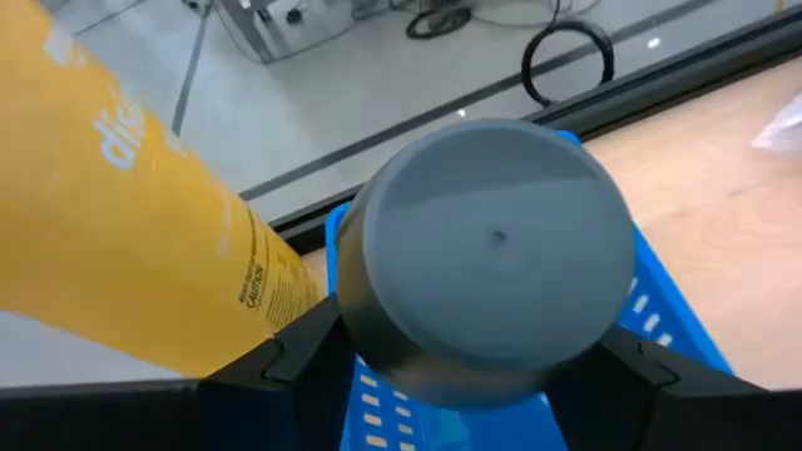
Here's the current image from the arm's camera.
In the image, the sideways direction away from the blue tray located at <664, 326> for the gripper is left.
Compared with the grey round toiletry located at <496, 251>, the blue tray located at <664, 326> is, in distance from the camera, farther.
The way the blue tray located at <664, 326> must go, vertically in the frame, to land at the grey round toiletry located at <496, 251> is up.
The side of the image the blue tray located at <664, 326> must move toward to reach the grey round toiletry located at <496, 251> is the left.
